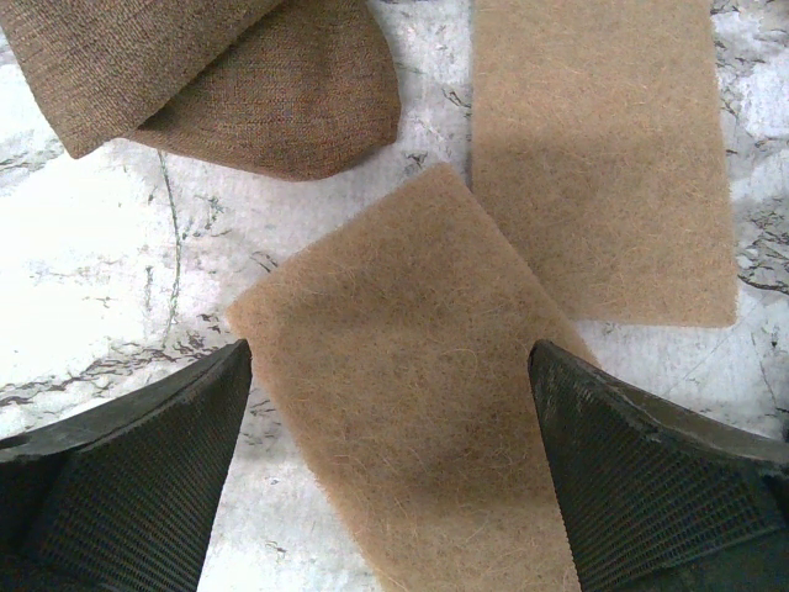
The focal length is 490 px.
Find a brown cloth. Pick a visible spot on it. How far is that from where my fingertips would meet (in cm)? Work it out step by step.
Where the fingertips would meet: pixel (378, 357), depth ≈ 14.9 cm
Brown cloth: pixel (392, 333), depth ≈ 16.7 cm
Ahead = object depth − fingertip depth = 16.7 − 14.9 = 1.8 cm
Right of the fingertips ≈ 0.4 cm
Down from the fingertips ≈ -0.6 cm
Straight-line distance = √(ahead² + right² + down²) = √(1.8² + 0.4² + (-0.6)²) = 1.9 cm
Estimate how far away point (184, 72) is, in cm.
13.3
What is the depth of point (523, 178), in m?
0.188
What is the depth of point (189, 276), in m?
0.183
